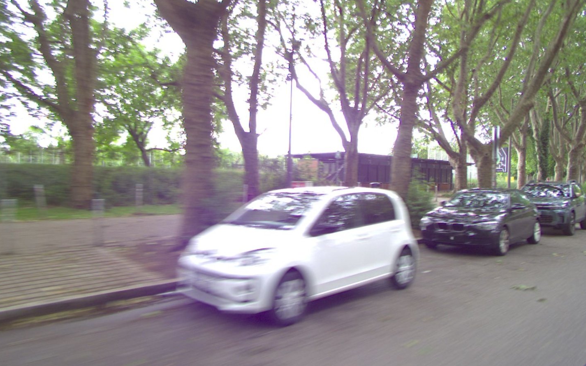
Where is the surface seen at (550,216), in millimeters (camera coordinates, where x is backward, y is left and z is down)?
(-13274, -7787, 984)

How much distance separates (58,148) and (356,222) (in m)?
11.6

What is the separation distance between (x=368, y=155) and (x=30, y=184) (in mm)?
26347

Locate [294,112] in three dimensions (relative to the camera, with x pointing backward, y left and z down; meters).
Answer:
(-23.73, -0.06, -3.92)

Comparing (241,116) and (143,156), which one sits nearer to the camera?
(143,156)

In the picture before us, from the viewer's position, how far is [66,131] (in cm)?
1264

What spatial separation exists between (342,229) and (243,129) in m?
13.5

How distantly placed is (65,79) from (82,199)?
417 centimetres

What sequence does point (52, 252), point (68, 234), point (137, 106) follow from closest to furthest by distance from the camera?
1. point (52, 252)
2. point (68, 234)
3. point (137, 106)

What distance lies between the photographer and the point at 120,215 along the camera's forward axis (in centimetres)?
1211

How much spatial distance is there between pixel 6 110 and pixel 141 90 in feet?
26.8

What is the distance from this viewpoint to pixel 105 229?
9572 millimetres

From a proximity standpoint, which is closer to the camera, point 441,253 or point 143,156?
point 441,253

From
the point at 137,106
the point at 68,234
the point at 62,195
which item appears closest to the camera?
the point at 68,234

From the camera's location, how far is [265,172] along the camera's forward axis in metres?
19.7

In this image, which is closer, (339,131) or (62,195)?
(62,195)

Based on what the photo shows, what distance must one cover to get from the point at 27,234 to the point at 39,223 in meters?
1.48

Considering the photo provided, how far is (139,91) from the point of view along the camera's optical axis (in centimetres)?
2062

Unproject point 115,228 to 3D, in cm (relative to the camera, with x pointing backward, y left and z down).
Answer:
(-984, 444, 108)

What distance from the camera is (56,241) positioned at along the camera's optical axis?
307 inches

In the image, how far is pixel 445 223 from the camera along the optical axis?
960 centimetres

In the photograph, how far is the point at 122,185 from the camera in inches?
631

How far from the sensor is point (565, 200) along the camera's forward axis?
13211 mm
